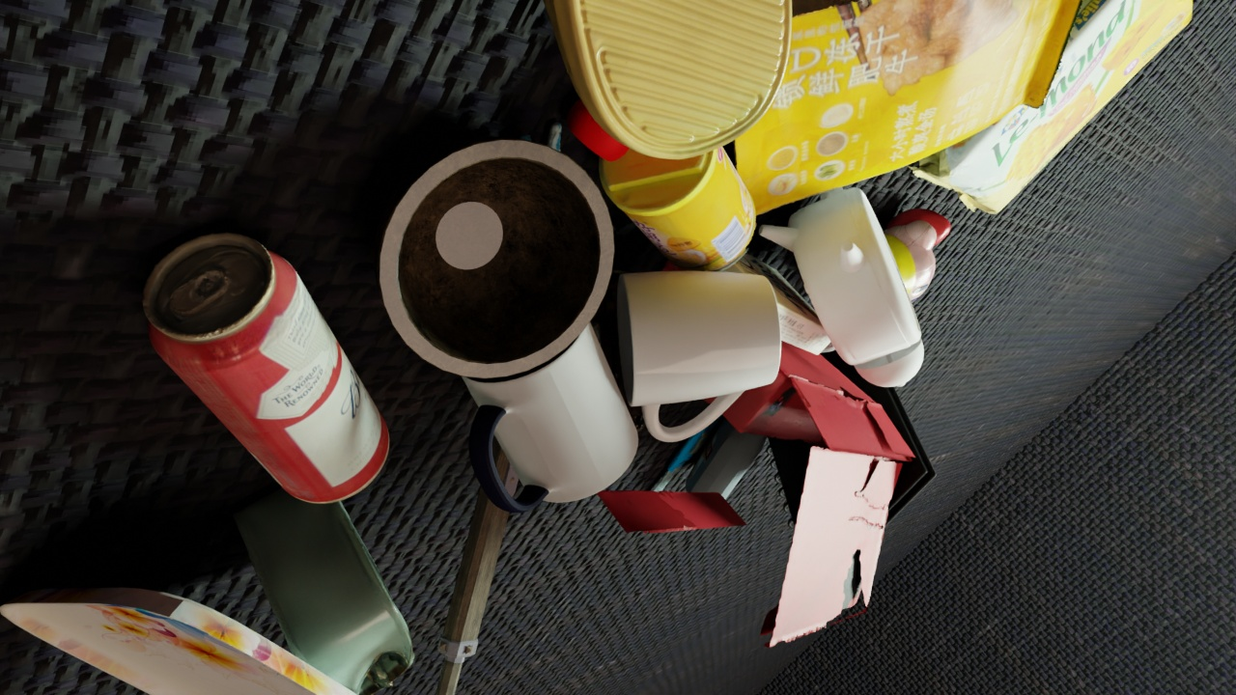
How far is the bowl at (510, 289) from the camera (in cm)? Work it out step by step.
Endpoints: (498, 140), (498, 381)
True size ≈ 12.3 cm
Size in the image = 381 - 140 = 241 px
Focal length ≈ 890 px
Distance from the camera = focal length * true size / size in the image = 890 * 12.3 / 241 = 45.4 cm
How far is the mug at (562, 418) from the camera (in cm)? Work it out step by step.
Endpoints: (490, 497), (638, 432)
True size ≈ 9.4 cm
Size in the image = sqrt((638 - 490)^2 + (497 - 432)^2) = 162 px
Distance from the camera = focal length * true size / size in the image = 890 * 9.4 / 162 = 51.6 cm
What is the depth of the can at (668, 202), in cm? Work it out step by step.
Endpoints: (609, 199), (752, 199)
True size ≈ 8.4 cm
Size in the image = 752 - 609 = 143 px
Distance from the camera = focal length * true size / size in the image = 890 * 8.4 / 143 = 52.3 cm
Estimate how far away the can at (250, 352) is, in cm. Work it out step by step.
Endpoints: (172, 250), (378, 475)
True size ≈ 15.2 cm
Size in the image = sqrt((378 - 172)^2 + (475 - 250)^2) = 305 px
Distance from the camera = focal length * true size / size in the image = 890 * 15.2 / 305 = 44.4 cm
